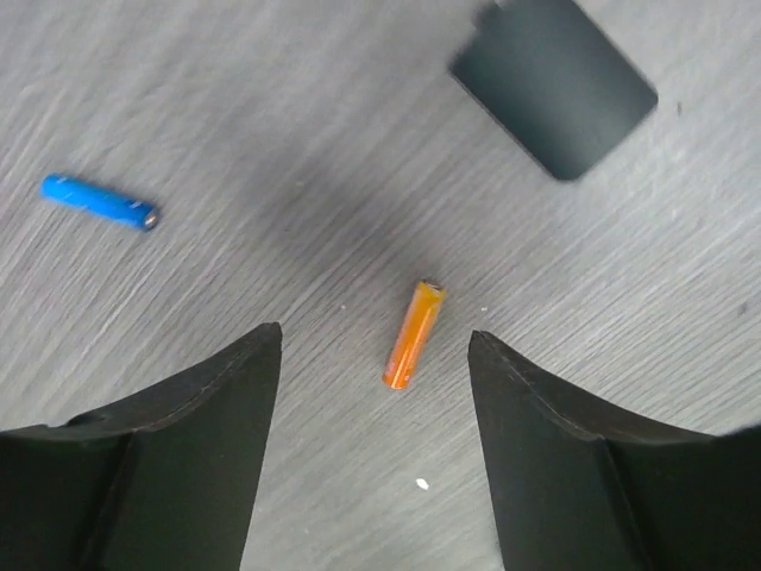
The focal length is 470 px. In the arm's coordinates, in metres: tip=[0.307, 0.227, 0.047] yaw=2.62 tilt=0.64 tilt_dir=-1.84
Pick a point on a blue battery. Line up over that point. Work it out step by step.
Blue battery: at (62, 189)
Where the gripper would land: (388, 313)
Offset right in the image ≈ -0.122 m
Offset up in the image ≈ 0.045 m
Image right, in the arm's axes = (cos(yaw), sin(yaw)) = (cos(2.62), sin(2.62)) = (-0.867, 0.498)
Image up, in the arm's axes = (-sin(yaw), cos(yaw)) = (-0.498, -0.867)
Move = offset right × image right + offset up × image up = -0.122 × (-0.867, 0.498) + 0.045 × (-0.498, -0.867) = (0.083, -0.100) m
New position = tip + move = (0.307, 0.227) + (0.083, -0.100) = (0.390, 0.127) m
Length of the move = √(0.083² + (-0.100)²) = 0.130 m
Lined up to begin with (within 0.02 m)? 0.130 ≥ 0.02, so no
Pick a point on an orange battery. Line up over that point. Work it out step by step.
Orange battery: at (429, 296)
Where the gripper would land: (388, 313)
Offset right in the image ≈ 0.016 m
Offset up in the image ≈ 0.010 m
Image right, in the arm's axes = (cos(yaw), sin(yaw)) = (cos(2.62), sin(2.62)) = (-0.867, 0.498)
Image up, in the arm's axes = (-sin(yaw), cos(yaw)) = (-0.498, -0.867)
Move = offset right × image right + offset up × image up = 0.016 × (-0.867, 0.498) + 0.010 × (-0.498, -0.867) = (-0.019, -0.001) m
New position = tip + move = (0.307, 0.227) + (-0.019, -0.001) = (0.288, 0.226) m
Length of the move = √((-0.019)² + (-0.001)²) = 0.019 m
Lined up to begin with (within 0.02 m)? 0.019 < 0.02, so yes
